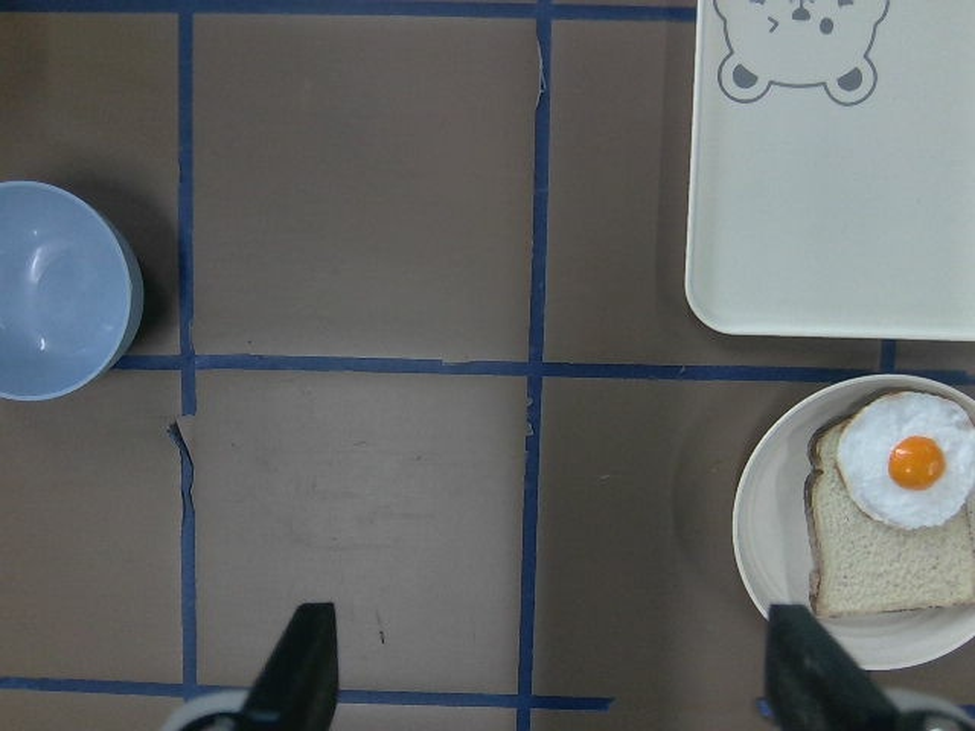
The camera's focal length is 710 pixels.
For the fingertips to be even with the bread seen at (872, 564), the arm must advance 0.30 metres.
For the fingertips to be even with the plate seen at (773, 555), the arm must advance 0.32 metres.
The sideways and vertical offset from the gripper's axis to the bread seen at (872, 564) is 0.24 metres to the right and 0.11 metres down.
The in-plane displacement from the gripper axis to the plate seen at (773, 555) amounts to 0.18 metres to the right and 0.11 metres down.
